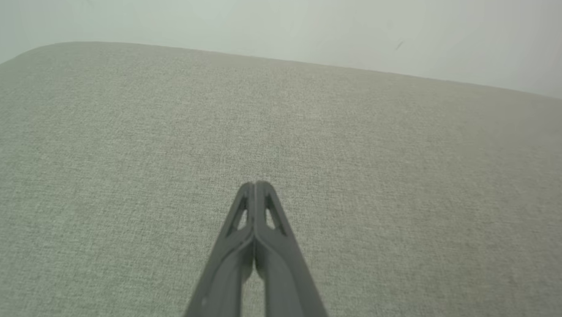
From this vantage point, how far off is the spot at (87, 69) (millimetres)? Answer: I'd estimate 315 millimetres.
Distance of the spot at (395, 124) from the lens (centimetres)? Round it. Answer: The depth is 30 centimetres.
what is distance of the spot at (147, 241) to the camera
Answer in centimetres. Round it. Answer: Roughly 16 centimetres.
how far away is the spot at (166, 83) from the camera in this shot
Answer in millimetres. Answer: It's about 304 millimetres away.
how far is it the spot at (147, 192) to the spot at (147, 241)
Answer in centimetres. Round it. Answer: About 4 centimetres, straight-line.
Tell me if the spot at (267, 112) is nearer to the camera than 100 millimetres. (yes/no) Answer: No
